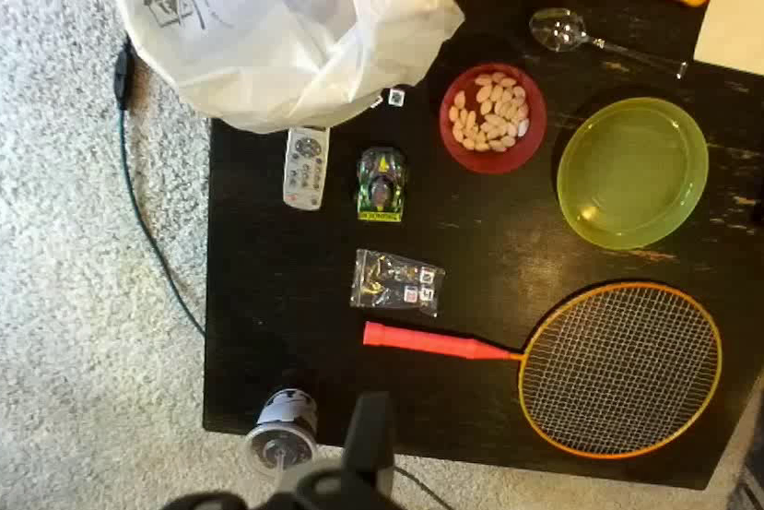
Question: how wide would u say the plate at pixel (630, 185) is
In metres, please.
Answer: 0.185 m.

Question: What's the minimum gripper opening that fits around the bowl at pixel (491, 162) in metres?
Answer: 0.126 m.

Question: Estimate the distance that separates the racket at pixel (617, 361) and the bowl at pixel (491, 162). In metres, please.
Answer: 0.347 m.

